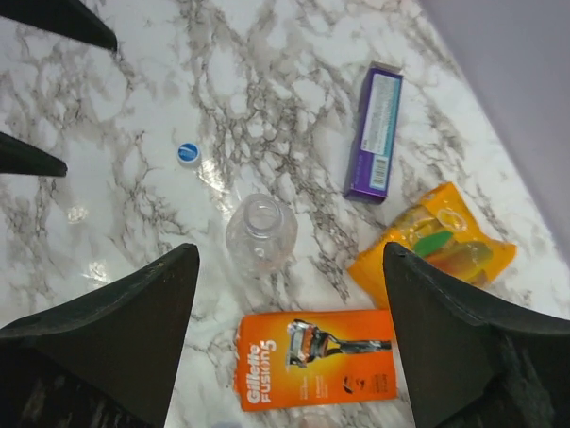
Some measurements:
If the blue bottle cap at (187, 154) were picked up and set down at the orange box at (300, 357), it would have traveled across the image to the right.
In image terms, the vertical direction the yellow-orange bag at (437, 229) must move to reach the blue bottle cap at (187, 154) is up.
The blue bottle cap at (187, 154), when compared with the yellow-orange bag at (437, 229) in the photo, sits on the left.
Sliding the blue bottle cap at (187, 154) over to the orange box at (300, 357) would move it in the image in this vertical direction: down.
